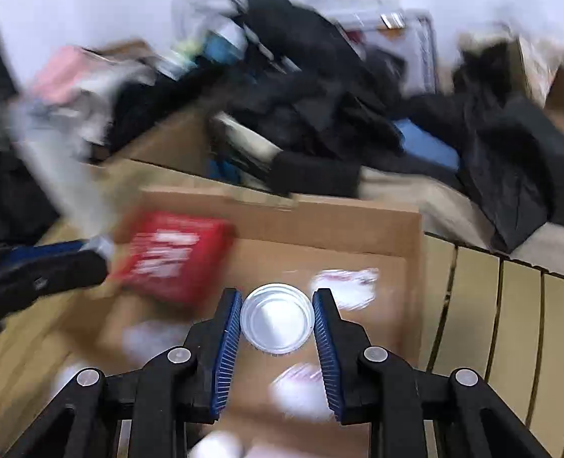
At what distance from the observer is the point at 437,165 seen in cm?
47.8

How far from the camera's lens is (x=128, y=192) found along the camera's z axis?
0.467m

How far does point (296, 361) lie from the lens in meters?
0.252

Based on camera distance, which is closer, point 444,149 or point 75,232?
point 75,232

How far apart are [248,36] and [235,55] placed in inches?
5.02

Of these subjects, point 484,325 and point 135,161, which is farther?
point 135,161

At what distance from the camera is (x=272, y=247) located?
1.107 feet

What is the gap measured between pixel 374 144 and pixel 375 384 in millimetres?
440

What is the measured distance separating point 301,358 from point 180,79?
22.55 inches

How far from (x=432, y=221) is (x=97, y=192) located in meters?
0.448

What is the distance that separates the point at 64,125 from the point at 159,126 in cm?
27.5

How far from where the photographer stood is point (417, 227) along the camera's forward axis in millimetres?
254

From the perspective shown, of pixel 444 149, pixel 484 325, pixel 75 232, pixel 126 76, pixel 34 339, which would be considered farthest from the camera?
pixel 126 76

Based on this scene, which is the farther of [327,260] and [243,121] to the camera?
[243,121]

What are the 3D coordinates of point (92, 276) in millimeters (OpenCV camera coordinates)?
(-95, 25, 134)

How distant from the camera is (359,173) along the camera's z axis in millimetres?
387

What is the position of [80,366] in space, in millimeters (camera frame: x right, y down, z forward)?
(-224, 158, 267)

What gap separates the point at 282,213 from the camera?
0.306 metres

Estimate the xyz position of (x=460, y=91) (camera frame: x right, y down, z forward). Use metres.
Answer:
(0.343, -0.257, 0.473)

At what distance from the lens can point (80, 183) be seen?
0.348 metres

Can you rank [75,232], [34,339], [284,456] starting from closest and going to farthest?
[284,456]
[34,339]
[75,232]

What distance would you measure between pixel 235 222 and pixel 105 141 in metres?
0.430

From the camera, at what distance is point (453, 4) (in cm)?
48.1
